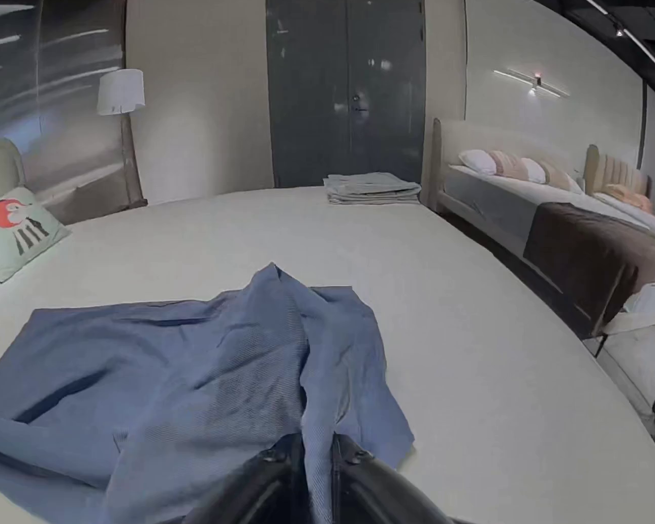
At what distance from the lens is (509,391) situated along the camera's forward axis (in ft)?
0.807

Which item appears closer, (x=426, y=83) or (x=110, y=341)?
(x=110, y=341)

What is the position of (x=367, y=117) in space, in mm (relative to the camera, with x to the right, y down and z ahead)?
(365, -1369, 2512)

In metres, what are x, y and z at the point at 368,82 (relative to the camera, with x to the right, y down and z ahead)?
(0.369, -1.678, 2.371)

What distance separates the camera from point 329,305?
333 mm

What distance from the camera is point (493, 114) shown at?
249.9 centimetres

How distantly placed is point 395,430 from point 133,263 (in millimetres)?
631

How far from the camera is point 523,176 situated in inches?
85.27

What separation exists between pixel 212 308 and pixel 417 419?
284mm

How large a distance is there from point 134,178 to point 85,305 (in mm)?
2569

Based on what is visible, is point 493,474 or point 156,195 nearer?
point 493,474

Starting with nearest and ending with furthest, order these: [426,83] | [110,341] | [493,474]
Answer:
[493,474]
[110,341]
[426,83]

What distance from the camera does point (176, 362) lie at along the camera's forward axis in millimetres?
260

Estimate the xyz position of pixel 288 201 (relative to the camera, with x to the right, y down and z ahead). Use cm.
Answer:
(-12.8, -20.6, 95.6)

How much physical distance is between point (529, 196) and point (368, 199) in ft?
3.943

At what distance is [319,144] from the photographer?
258.9 cm

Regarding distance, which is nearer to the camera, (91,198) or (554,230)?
(554,230)

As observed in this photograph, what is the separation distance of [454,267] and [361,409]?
1.241ft

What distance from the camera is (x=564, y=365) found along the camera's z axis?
27.1 cm

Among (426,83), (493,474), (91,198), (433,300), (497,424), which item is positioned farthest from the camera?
(426,83)

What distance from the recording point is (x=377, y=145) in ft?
8.647

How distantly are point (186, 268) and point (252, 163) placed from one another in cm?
230.9

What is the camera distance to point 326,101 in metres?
2.424
